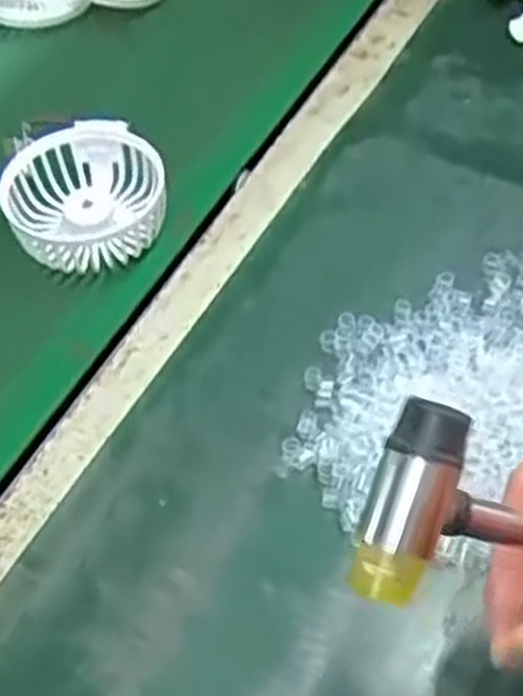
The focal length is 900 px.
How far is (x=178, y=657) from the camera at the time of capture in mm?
359

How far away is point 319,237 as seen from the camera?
1.689 ft

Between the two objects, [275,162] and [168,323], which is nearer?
[168,323]

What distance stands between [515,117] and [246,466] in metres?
0.291

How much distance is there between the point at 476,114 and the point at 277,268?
16.7 centimetres

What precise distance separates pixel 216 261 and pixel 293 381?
9.8 cm

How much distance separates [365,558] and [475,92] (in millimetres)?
397

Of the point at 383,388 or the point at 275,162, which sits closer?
the point at 383,388

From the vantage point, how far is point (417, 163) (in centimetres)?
54.5

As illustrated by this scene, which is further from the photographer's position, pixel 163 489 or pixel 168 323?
pixel 168 323

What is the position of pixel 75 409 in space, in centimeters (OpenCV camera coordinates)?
(-9.2, 3.1, 44.8)

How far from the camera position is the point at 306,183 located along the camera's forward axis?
53.9cm

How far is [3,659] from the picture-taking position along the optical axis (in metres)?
0.360

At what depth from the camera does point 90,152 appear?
0.551 meters

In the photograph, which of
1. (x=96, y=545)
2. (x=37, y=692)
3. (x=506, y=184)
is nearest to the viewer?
(x=37, y=692)

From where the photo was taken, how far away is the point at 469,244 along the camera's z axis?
50.3 cm

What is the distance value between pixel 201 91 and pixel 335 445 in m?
0.402

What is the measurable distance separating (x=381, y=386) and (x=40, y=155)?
25.1 centimetres

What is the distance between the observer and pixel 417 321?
458 millimetres

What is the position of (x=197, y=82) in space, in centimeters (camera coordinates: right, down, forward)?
(-4.8, -19.3, 72.4)

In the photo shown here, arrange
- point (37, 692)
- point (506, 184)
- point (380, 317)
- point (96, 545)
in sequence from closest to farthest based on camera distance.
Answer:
point (37, 692) → point (96, 545) → point (380, 317) → point (506, 184)

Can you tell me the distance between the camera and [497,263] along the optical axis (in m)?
0.488

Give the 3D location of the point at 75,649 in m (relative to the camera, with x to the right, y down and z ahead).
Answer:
(-0.078, 0.126, 0.362)
